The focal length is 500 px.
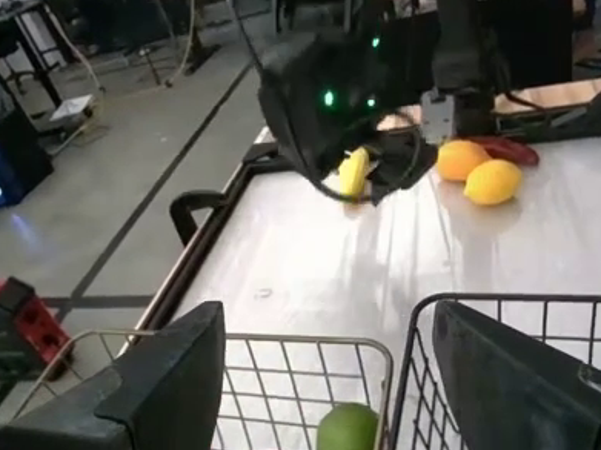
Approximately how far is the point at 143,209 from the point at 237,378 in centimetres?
242.1

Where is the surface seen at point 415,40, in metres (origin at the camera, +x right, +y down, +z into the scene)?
(0.412, -0.661, 1.817)

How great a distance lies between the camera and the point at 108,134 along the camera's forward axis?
3970mm

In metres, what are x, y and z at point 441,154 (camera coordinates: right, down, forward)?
(0.192, -0.096, 0.688)

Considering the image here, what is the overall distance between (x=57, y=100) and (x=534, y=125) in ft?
15.54

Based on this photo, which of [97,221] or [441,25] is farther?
[97,221]

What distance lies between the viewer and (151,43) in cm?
503.8

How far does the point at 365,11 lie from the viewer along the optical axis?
1.253 ft

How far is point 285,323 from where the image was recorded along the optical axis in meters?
0.55

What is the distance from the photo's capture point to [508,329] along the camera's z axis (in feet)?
0.29

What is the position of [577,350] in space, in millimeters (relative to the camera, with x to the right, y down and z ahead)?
(239, 109, 433)

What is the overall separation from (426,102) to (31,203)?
3131mm

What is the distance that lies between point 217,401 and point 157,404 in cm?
3.5

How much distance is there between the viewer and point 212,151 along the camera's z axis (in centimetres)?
316.0

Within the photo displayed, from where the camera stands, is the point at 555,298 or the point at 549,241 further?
the point at 549,241

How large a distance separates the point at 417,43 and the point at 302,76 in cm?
160.7

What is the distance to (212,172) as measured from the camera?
2.92 metres

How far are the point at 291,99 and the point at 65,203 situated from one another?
312.8cm

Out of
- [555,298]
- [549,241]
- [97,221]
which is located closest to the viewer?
[555,298]

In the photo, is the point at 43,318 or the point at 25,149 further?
the point at 25,149

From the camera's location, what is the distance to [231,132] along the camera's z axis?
10.873ft

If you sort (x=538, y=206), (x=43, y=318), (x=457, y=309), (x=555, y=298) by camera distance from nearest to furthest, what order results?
(x=457, y=309)
(x=555, y=298)
(x=538, y=206)
(x=43, y=318)

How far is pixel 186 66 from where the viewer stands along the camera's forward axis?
15.914 feet
